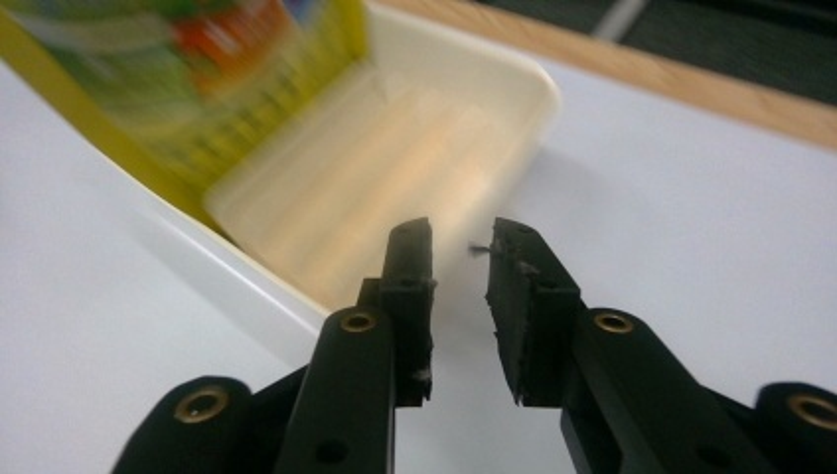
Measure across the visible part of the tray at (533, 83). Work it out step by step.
Actual span ≈ 16.8 cm
Opposite edges: (287, 281), (486, 41)
Span in pixels = √((486 - 287)² + (281 - 41)²) = 312 px
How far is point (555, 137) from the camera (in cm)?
31.0
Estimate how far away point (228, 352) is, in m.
0.237
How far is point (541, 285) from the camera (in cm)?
7.6
